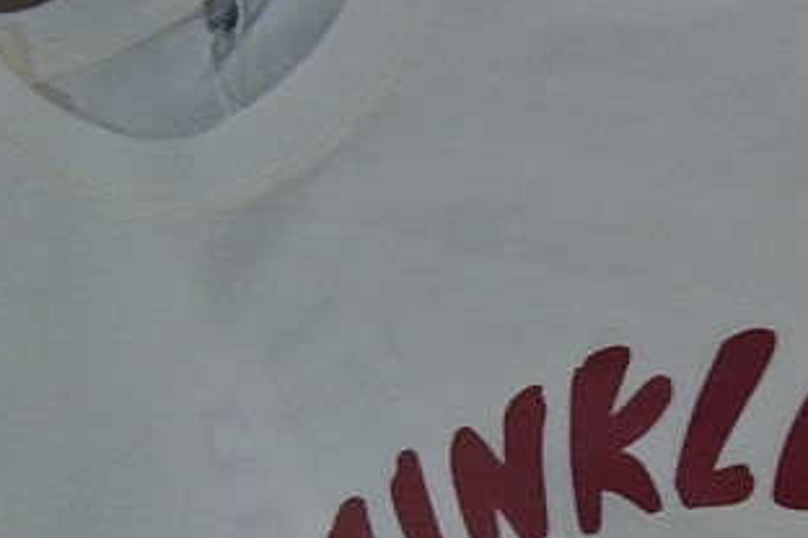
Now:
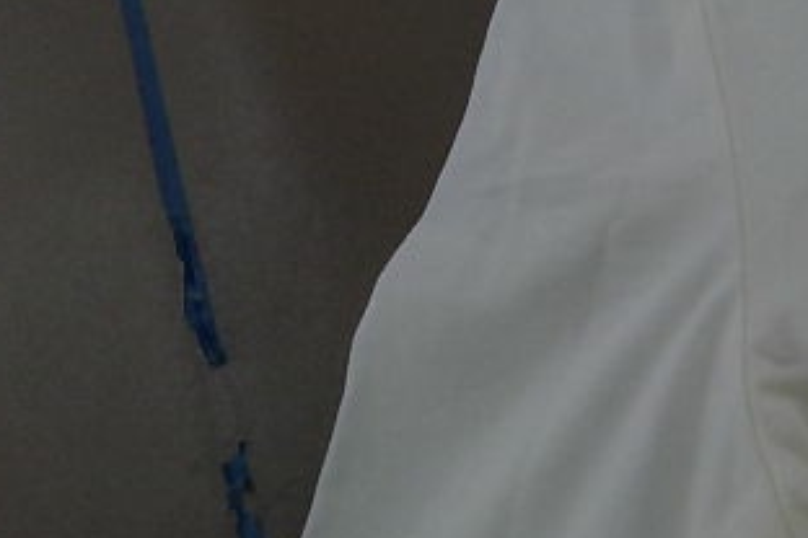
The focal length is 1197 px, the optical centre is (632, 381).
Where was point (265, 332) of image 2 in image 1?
out of view
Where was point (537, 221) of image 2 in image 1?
out of view
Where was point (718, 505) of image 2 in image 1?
out of view
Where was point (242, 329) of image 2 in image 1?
out of view
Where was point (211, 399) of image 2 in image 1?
out of view
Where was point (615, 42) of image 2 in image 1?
out of view
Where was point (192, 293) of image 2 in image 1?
out of view
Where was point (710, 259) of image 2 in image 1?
out of view
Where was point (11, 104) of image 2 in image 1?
out of view
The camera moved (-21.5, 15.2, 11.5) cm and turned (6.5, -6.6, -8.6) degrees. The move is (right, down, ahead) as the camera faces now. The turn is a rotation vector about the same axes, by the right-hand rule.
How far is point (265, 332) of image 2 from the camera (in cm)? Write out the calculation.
Same point in image 1: out of view, so can't triangulate
Depth ~ 37.2 cm
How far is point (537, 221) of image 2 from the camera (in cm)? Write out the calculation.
Same point in image 1: out of view, so can't triangulate
Depth ~ 33.1 cm
